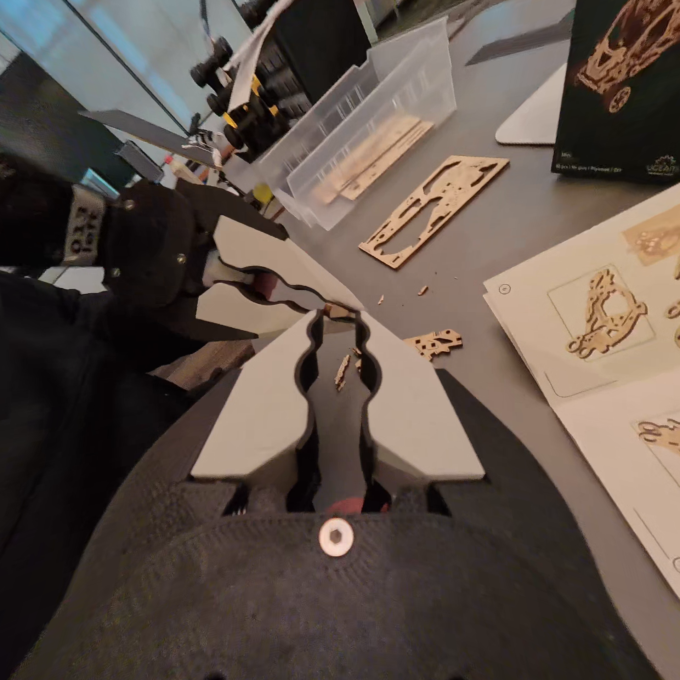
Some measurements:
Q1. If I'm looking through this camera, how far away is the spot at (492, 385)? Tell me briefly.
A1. I'd say 200 mm.

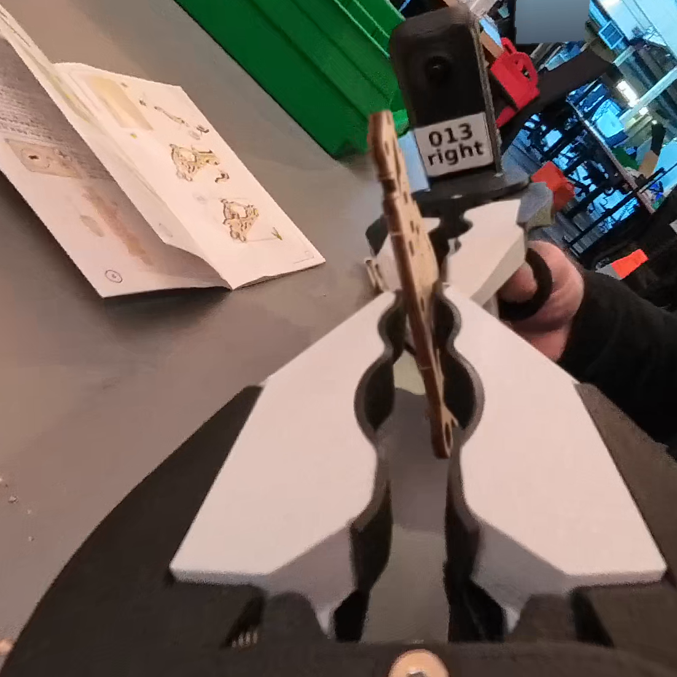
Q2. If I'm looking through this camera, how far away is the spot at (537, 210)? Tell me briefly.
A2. I'd say 196 mm.

